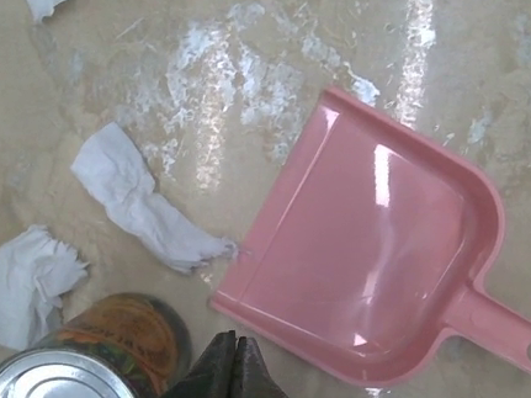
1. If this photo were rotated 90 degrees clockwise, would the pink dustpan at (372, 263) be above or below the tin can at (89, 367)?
Below.
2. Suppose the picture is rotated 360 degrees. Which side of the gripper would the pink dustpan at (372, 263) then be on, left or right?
Right.
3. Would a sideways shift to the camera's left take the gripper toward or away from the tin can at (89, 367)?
Toward.
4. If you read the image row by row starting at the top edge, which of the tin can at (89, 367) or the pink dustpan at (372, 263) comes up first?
The pink dustpan.
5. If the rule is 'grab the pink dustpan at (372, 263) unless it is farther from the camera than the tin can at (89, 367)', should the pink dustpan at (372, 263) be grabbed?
No.
